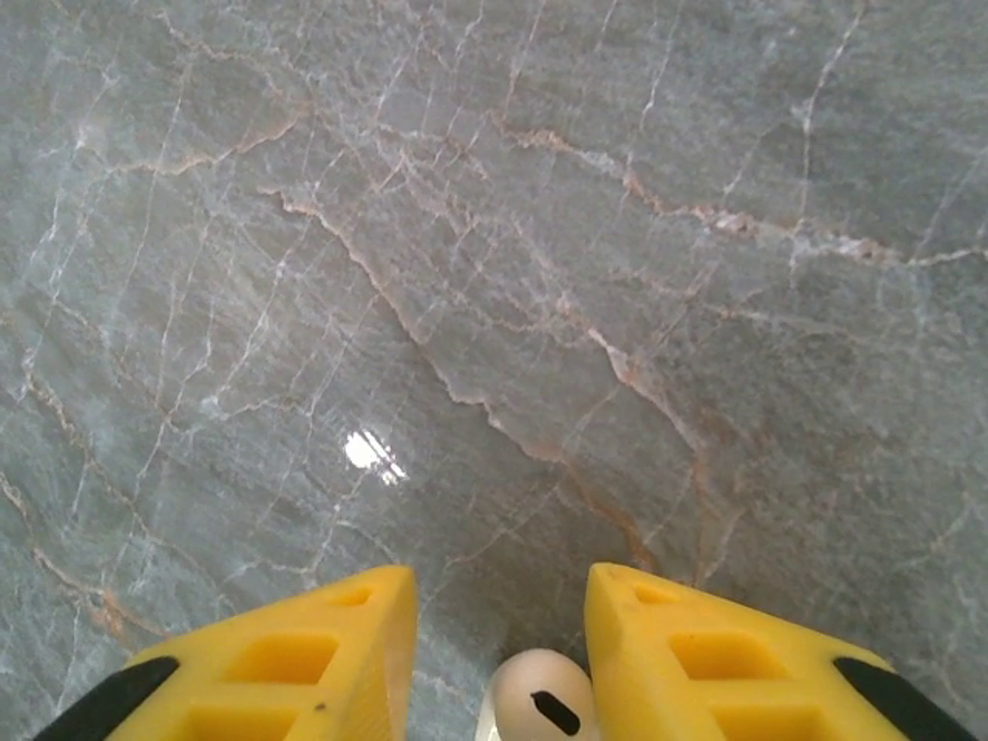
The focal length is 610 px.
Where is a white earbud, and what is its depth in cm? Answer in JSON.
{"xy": [541, 693], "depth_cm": 8.4}
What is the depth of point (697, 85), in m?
0.09
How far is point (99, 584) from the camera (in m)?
0.14
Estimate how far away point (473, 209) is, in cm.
10.0
